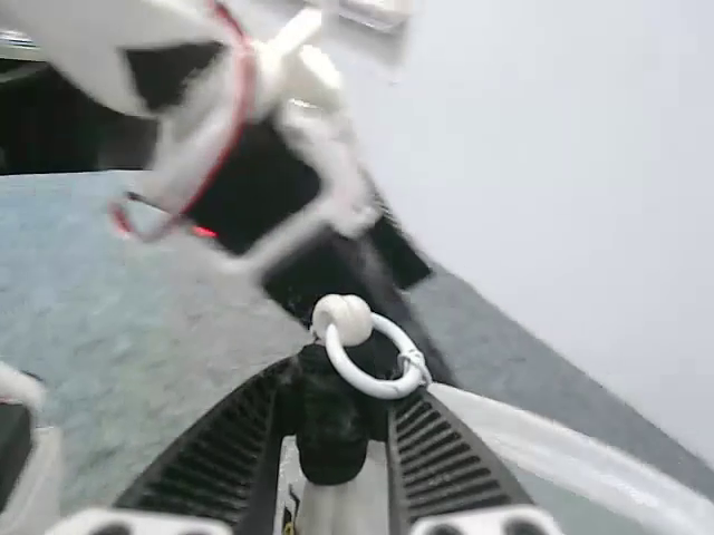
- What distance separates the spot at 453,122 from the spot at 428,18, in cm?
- 13.9 cm.
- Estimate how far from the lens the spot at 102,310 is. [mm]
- 418 mm.
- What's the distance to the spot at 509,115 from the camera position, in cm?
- 57.9 cm.
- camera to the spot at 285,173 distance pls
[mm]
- 129 mm.
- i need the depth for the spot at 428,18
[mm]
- 648 mm.
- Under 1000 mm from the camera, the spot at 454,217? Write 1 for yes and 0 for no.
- 1
